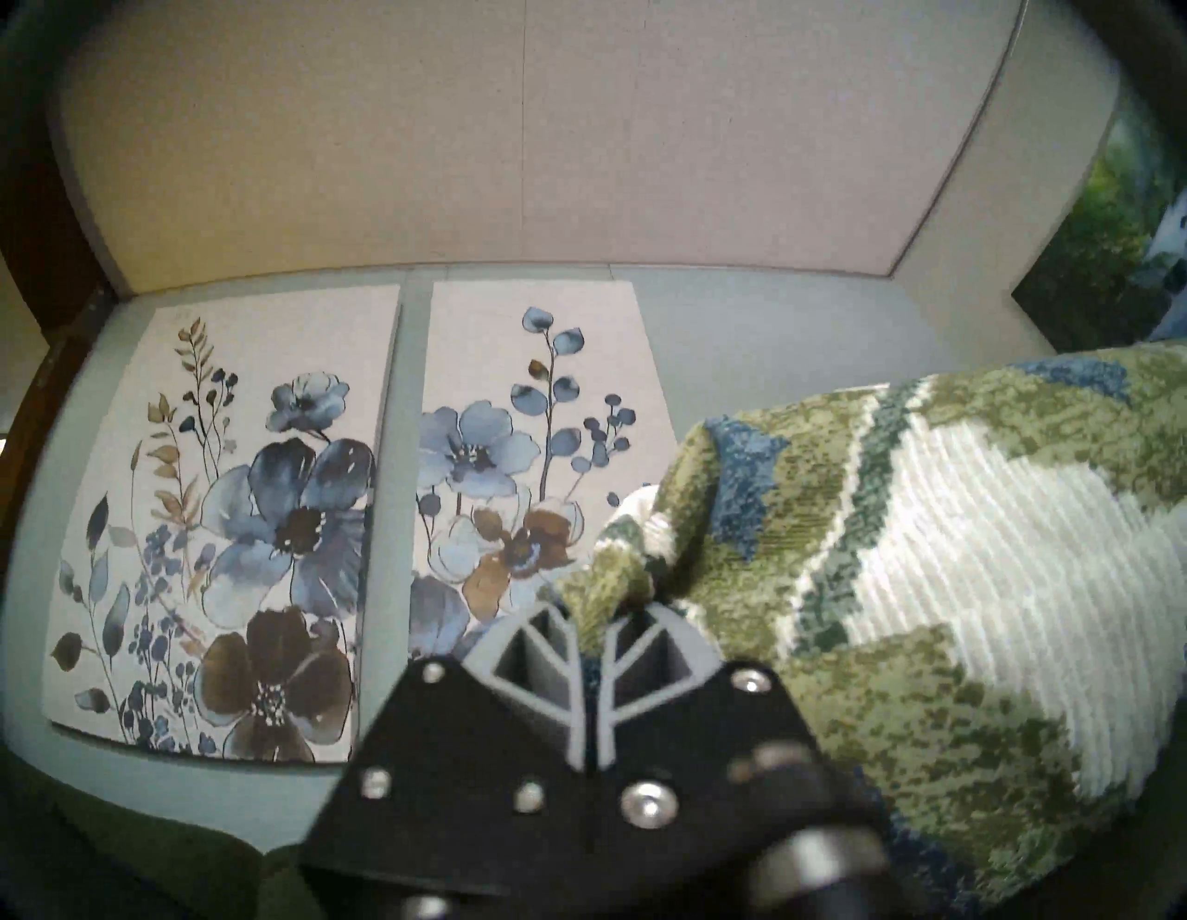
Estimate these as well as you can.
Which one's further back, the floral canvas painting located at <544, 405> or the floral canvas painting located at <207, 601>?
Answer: The floral canvas painting located at <544, 405>.
